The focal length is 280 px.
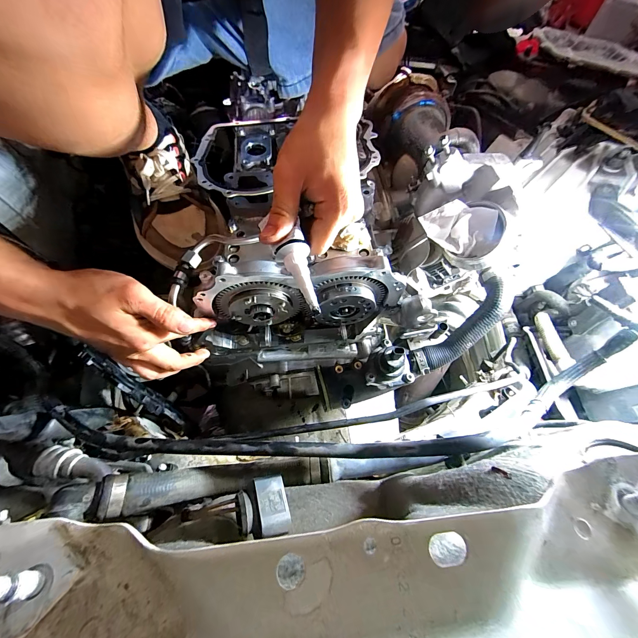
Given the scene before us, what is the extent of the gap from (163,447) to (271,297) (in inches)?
6.74

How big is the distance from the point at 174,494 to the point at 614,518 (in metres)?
0.275

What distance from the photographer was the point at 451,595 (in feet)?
0.328

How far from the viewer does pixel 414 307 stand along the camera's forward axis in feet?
1.072

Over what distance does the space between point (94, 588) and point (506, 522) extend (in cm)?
16.1

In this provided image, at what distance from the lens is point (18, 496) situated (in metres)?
0.270

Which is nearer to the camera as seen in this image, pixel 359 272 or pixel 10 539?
pixel 10 539

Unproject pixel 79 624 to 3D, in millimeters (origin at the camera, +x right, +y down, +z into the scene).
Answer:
(-86, 109, 100)

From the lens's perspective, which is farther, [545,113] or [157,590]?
[545,113]

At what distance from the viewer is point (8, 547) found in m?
0.111

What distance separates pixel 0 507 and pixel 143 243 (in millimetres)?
305

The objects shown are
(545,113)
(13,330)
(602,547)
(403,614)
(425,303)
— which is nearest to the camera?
(403,614)

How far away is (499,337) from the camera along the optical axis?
55.3cm

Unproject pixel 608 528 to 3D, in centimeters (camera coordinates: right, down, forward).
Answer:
(13.0, 9.4, 12.5)

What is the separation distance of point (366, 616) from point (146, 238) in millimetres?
422

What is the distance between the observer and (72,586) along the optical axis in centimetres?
10.5

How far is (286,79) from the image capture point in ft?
1.296

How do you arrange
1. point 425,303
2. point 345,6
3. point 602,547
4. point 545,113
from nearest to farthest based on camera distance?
point 602,547 < point 345,6 < point 425,303 < point 545,113

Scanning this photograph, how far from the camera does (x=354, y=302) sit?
1.032 ft

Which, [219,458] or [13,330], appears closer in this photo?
[219,458]

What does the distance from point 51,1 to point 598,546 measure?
0.944ft

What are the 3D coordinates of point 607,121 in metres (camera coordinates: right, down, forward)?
(0.392, -0.269, 0.378)

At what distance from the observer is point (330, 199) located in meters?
0.213
